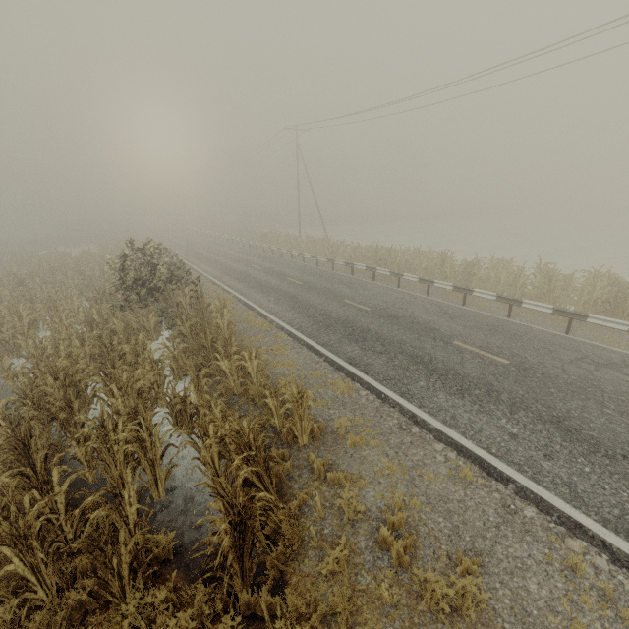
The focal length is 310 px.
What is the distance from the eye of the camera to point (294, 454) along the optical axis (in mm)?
6449

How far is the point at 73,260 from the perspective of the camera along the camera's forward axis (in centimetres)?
2420

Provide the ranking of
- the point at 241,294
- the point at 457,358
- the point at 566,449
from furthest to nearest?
the point at 241,294, the point at 457,358, the point at 566,449

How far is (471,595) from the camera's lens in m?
3.81

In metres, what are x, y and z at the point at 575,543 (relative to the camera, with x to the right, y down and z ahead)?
(3.79, 3.33, 4.57)

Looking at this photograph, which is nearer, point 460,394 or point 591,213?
point 460,394

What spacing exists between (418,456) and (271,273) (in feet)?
54.7

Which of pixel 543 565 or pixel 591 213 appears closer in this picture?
pixel 543 565

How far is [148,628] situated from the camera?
3.79 m

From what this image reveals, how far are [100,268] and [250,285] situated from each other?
10.5 metres

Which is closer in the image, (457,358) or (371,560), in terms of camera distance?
(371,560)

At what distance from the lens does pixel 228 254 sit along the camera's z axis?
3012 cm

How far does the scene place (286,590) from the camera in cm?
399

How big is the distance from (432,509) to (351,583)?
69.7 inches

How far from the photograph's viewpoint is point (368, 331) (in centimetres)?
1148

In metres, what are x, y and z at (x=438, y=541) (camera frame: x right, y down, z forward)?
(1.87, 3.40, 4.72)

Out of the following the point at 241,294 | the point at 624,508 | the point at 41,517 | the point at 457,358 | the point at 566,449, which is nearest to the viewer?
the point at 41,517

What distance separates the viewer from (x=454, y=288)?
14.3m

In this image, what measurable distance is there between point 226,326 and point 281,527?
7.00m

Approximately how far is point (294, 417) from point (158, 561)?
3111mm

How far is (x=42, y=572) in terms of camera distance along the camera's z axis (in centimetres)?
408
